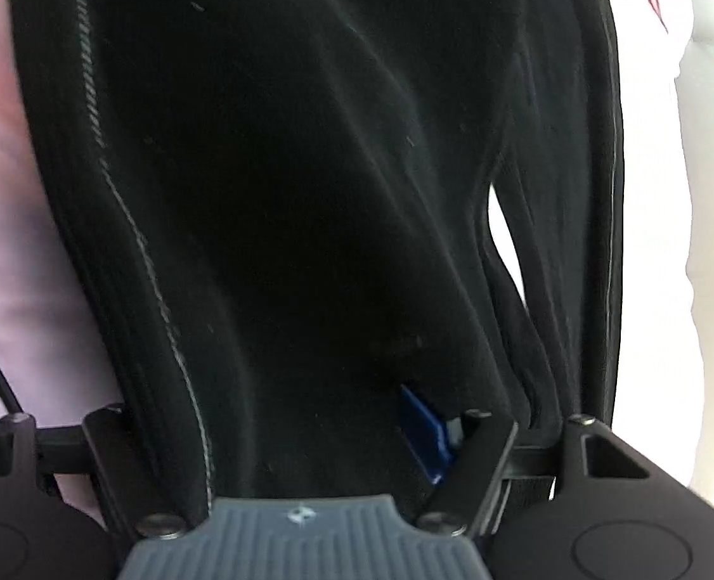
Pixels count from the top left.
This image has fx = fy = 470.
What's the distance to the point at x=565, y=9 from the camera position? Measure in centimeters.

roughly 34.9 centimeters

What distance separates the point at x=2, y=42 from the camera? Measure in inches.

roughly 3.1 inches

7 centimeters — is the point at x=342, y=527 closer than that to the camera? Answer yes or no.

yes

